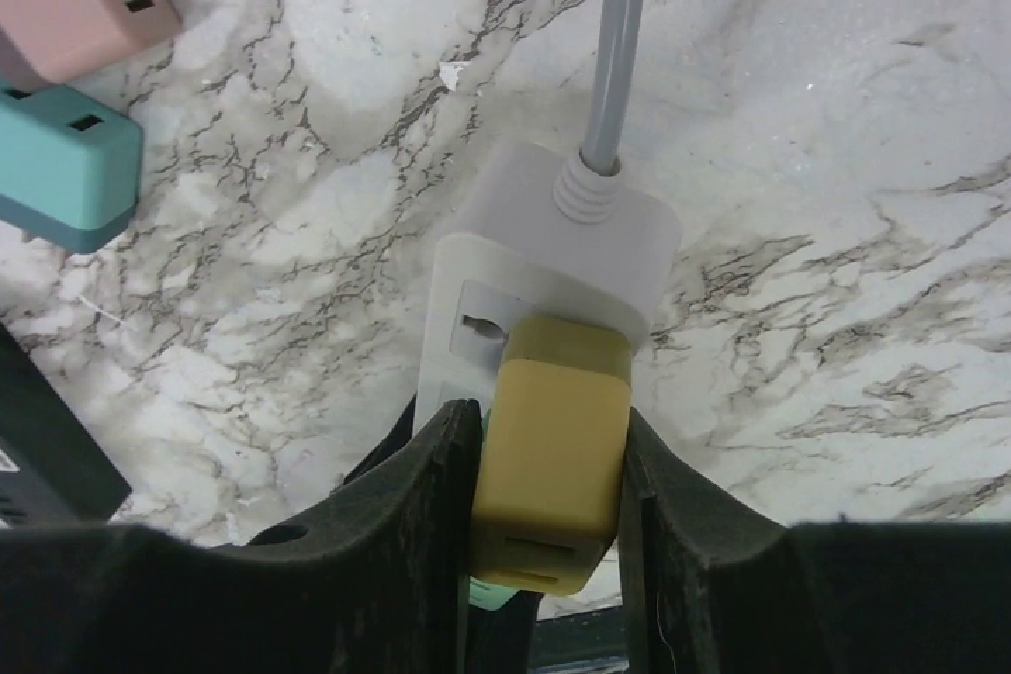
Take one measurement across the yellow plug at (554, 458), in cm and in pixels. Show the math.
Real size ≈ 5.7 cm
Endpoints: (532, 590), (578, 324)
Size in the image = √((578 − 532)² + (590 − 324)²) = 270 px
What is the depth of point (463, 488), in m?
0.12
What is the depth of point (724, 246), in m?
0.22
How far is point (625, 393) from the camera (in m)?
0.13
